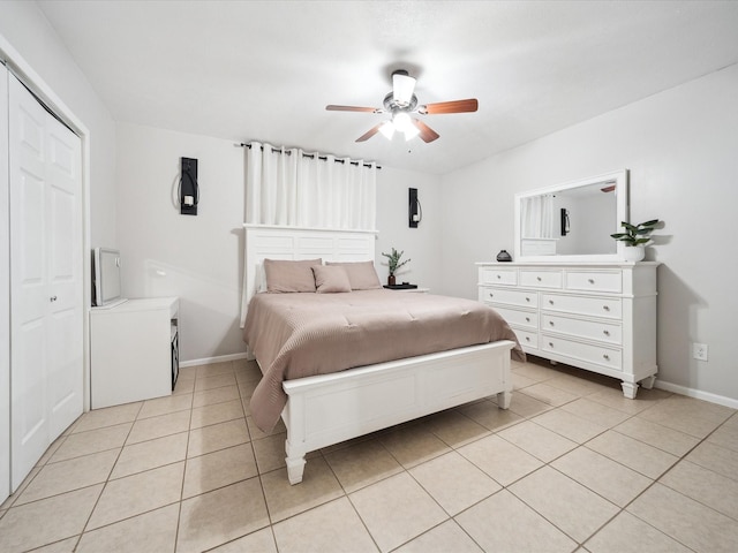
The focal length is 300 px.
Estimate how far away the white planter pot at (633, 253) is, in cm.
257.6
